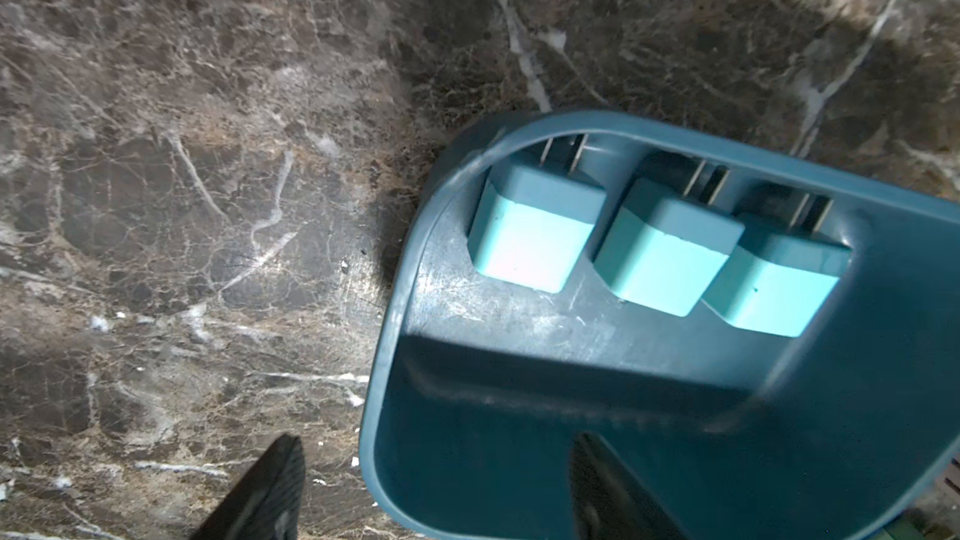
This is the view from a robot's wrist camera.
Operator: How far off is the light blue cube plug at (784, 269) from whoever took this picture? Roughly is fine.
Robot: approximately 17cm
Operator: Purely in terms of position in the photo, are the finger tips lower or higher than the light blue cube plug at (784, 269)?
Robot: lower
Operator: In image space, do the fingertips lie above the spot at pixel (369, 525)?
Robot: yes
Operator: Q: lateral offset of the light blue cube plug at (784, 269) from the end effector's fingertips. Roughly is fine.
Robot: right: 14cm
